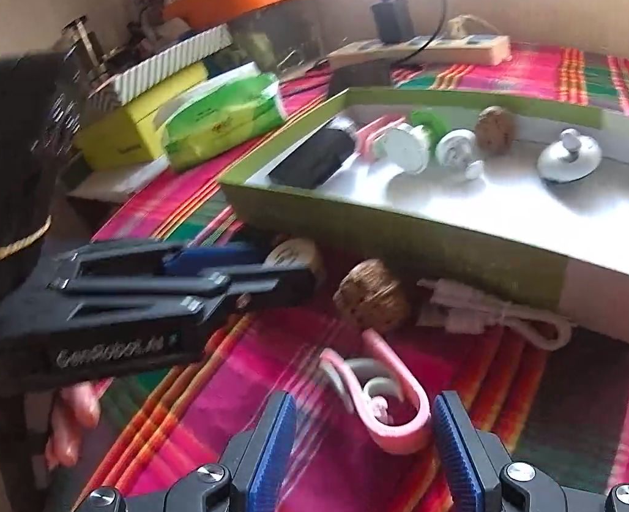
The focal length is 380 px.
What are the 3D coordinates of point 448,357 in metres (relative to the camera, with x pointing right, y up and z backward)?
(0.051, -0.038, -0.133)

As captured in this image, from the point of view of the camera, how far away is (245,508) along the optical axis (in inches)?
2.60

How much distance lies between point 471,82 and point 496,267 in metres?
0.285

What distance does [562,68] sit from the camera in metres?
0.332

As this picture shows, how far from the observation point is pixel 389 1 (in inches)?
16.68

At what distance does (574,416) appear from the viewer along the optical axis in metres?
0.096

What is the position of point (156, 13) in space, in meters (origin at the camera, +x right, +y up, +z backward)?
(-0.371, 0.558, -0.673)

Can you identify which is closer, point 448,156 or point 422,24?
point 448,156

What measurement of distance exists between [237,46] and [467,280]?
60.6 cm

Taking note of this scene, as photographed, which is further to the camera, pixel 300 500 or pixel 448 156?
pixel 448 156

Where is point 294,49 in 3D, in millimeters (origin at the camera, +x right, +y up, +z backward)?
(-47, 375, -612)

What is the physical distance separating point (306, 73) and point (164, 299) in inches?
21.91

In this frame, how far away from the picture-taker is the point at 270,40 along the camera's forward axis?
57.4 cm

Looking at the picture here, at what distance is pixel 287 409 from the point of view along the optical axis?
10.6 cm

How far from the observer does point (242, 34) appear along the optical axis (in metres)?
0.550

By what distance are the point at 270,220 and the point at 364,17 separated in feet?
1.834

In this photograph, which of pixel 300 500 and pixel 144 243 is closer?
pixel 300 500

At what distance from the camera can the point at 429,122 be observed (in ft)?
0.732

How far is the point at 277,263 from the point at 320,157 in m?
0.084

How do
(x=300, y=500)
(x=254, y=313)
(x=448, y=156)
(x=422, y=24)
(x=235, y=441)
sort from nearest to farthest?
(x=235, y=441), (x=300, y=500), (x=254, y=313), (x=448, y=156), (x=422, y=24)

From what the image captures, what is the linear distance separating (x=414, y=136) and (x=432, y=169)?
1.13 inches

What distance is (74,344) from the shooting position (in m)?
0.087

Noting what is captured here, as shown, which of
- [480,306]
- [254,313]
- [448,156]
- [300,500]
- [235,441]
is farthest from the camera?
[448,156]
